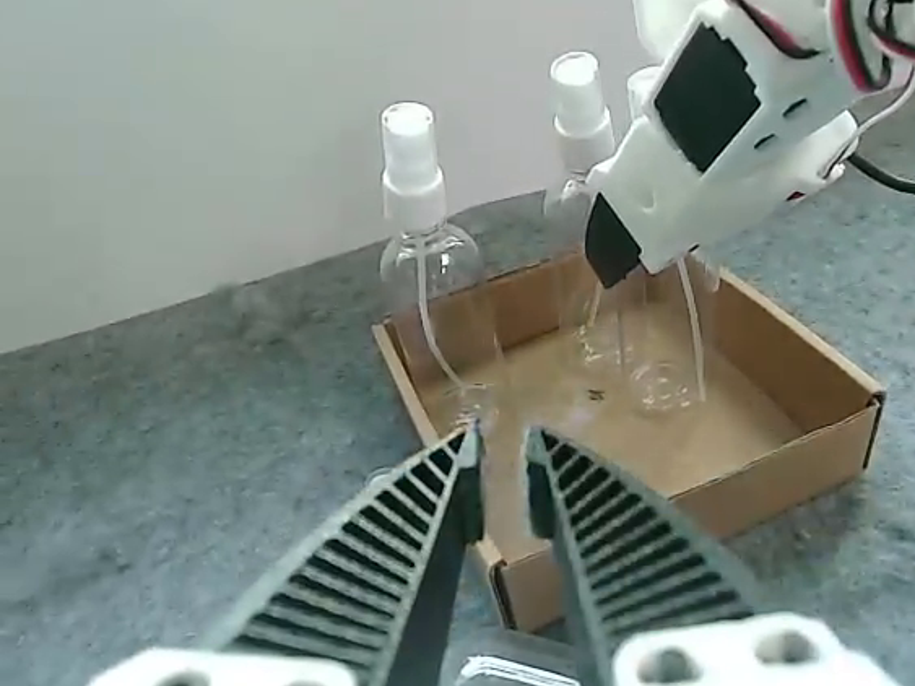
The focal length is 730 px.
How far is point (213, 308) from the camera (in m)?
0.446
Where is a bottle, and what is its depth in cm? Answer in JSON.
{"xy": [431, 259], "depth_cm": 27.9}
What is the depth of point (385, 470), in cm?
31.8
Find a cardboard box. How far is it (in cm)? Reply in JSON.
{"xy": [785, 428], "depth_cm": 30.4}
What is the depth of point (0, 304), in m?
0.424
